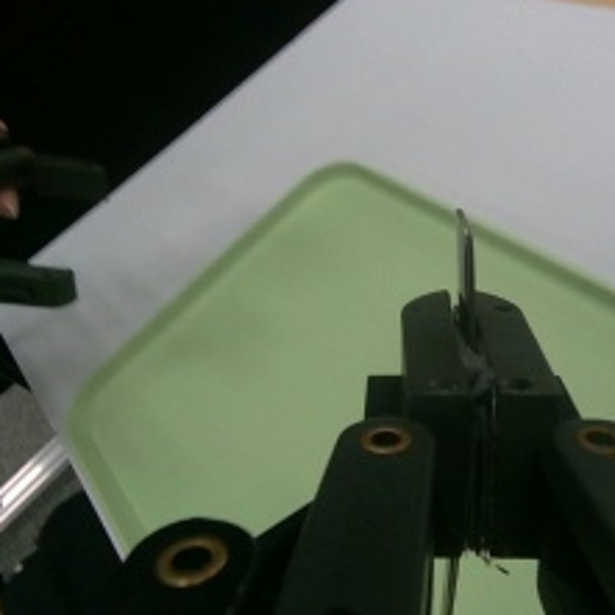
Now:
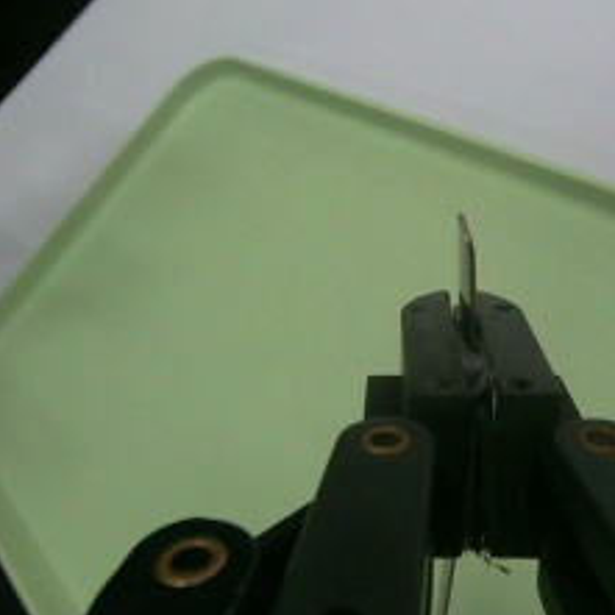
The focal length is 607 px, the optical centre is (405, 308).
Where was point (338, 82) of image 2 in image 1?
[443, 195]
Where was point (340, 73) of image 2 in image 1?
[446, 189]
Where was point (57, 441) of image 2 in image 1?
[174, 460]
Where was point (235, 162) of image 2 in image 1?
[349, 249]
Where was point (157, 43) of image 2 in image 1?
[287, 139]
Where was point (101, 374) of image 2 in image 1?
[218, 409]
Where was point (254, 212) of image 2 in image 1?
[363, 293]
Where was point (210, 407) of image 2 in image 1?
[312, 449]
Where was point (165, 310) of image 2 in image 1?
[279, 363]
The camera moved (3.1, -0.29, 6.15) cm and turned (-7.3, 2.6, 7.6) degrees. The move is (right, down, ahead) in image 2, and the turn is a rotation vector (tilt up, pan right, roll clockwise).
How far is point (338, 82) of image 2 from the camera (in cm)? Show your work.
In image 1: (443, 195)
Lens distortion: small
With the camera's turn undone = (443, 195) rotated by (7.3, -2.6, -7.6) degrees = (395, 111)
Parallax in x = 395 - 338 = 57 px
Pixels from centre = 395 - 405 = -10 px
Depth = (focal length * move right - pixels from centre * move ahead) / parallax = (607 * 3.1 - (-10) * 6.15) / 57 = (1881.7 - (-61.5)) / 57 = 1943.2 / 57 = 34.1 cm
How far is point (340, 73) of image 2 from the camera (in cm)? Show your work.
In image 1: (446, 189)
Lens distortion: small
With the camera's turn undone = (446, 189) rotated by (7.3, -2.6, -7.6) degrees = (398, 104)
Parallax in x = 398 - 340 = 58 px
Pixels from centre = 398 - 405 = -7 px
Depth = (focal length * move right - pixels from centre * move ahead) / parallax = (607 * 3.1 - (-7) * 6.15) / 58 = (1881.7 - (-43.05)) / 58 = 1924.75 / 58 = 33.2 cm
